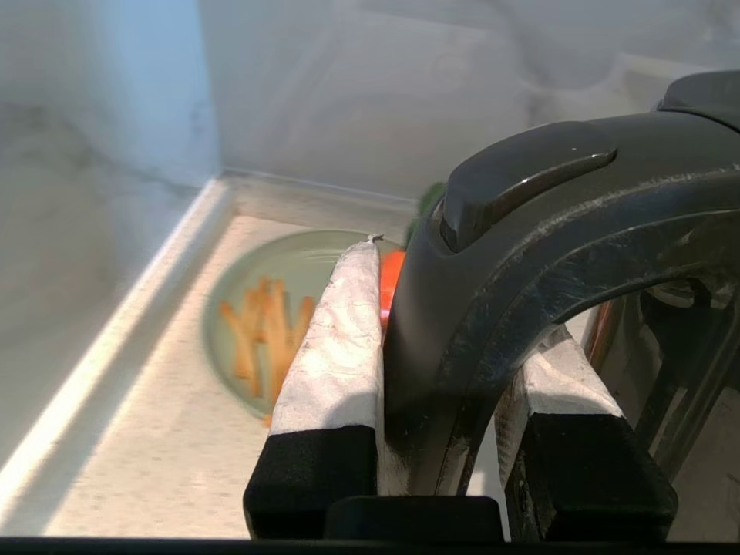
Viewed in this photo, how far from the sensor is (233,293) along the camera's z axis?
0.412 m

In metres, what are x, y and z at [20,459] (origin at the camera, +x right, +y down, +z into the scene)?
(-0.196, 0.102, 0.282)

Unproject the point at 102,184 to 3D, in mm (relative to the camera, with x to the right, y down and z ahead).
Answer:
(-171, -60, 324)

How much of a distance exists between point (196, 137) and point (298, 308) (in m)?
0.170

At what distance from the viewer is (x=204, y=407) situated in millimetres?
356

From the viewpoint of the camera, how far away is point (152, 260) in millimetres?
394

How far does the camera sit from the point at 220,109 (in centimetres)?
42.3

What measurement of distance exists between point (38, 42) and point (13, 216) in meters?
0.091

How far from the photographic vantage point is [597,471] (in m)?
0.073

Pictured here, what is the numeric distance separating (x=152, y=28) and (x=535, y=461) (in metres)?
0.383

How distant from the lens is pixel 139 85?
13.56 inches

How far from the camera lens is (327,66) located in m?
0.389

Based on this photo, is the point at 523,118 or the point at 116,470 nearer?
the point at 116,470

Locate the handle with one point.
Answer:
[479, 254]

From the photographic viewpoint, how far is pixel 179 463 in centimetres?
32.6

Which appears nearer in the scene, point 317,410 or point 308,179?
point 317,410
